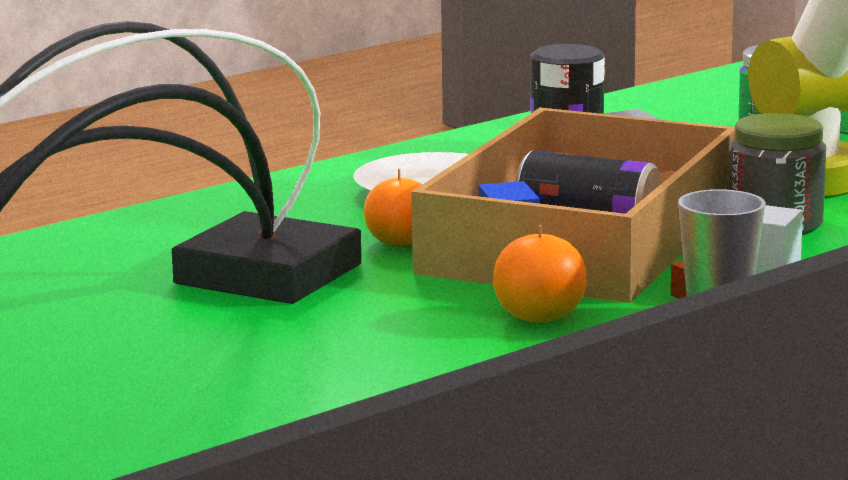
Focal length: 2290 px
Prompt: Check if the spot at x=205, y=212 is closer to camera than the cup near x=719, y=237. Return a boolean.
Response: False

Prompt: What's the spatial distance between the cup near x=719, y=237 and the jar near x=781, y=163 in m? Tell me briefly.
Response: About 0.25 m, straight-line.

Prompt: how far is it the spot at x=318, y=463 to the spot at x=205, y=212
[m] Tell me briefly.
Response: Roughly 1.05 m in a straight line.

